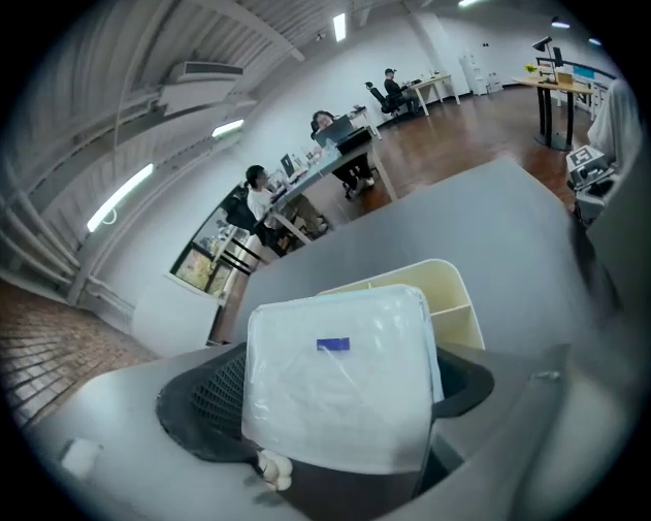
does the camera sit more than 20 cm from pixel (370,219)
yep
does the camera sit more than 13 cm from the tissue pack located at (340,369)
nope
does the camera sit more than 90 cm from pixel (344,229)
nope
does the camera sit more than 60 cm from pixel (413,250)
nope
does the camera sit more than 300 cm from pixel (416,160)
nope
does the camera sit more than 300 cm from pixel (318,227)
nope
